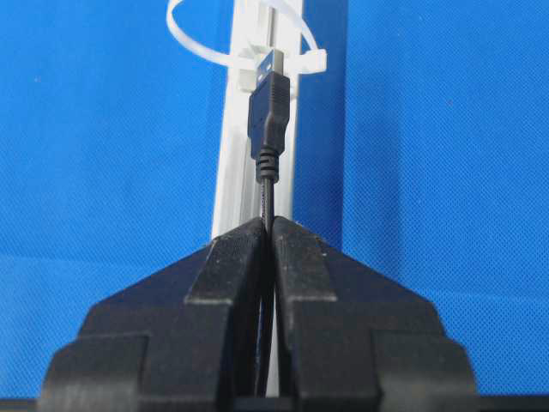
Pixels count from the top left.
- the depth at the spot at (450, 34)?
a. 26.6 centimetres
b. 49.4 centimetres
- a. 26.6 centimetres
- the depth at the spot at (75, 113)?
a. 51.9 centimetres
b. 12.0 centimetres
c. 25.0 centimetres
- c. 25.0 centimetres
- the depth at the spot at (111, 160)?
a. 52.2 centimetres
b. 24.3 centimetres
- b. 24.3 centimetres
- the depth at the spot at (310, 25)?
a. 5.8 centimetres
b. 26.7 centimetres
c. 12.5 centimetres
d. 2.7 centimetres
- b. 26.7 centimetres
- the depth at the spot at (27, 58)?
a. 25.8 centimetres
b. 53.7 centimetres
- a. 25.8 centimetres
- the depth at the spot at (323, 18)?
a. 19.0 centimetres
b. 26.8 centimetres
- b. 26.8 centimetres
